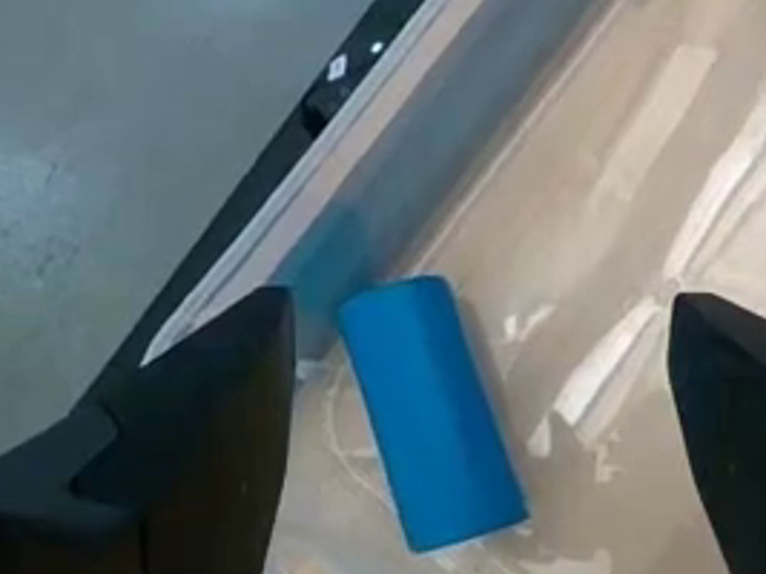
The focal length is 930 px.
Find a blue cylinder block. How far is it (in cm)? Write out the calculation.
Position in the image: (431, 408)
Endpoints: (387, 283), (473, 542)
Size in the image = sqrt((473 - 387)^2 + (542 - 283)^2) = 273 px
True size: about 6.2 cm
Distance from the camera = focal length * true size / size in the image = 930 * 6.2 / 273 = 21.1 cm
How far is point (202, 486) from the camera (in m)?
0.072
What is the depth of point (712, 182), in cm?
24.4
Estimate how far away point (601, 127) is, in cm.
25.6
